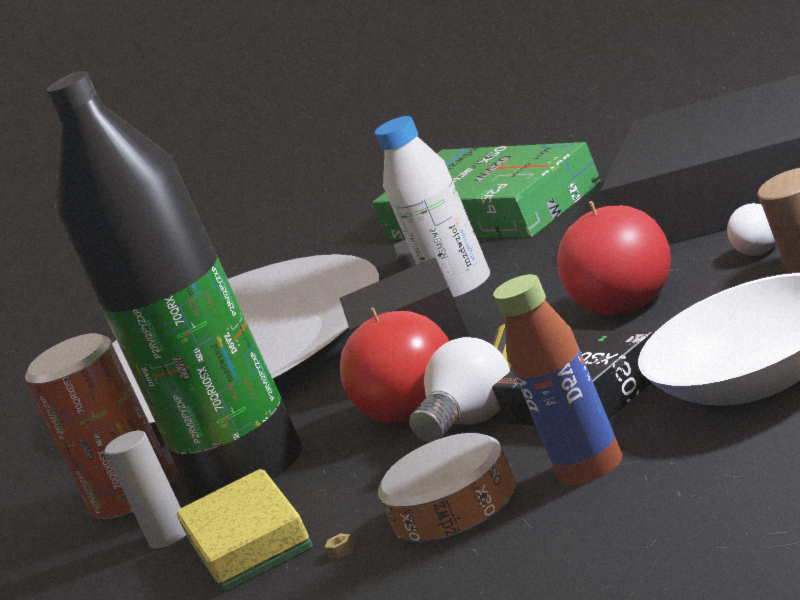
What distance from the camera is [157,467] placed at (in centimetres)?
199.8

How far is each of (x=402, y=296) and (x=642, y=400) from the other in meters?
0.257

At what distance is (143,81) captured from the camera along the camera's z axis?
3.181m

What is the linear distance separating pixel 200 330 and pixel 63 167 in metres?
0.145

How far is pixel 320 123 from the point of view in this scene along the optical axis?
109.40 inches

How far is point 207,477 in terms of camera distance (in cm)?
204.0

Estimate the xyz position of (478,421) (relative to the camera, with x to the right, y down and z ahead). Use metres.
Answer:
(0.053, 0.083, 1.980)

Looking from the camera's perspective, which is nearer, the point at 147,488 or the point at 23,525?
the point at 147,488

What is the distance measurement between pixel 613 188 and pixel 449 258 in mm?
148

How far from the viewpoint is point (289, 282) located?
2362 millimetres

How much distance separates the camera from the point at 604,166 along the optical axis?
236.1cm

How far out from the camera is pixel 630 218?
203.9 centimetres

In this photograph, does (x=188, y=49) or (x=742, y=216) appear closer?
(x=742, y=216)

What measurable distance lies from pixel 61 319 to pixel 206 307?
1.870 feet

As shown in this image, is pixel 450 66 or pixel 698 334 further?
pixel 450 66

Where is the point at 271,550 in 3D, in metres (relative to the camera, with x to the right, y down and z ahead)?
(-0.084, 0.164, 1.906)

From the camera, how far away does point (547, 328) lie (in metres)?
1.813

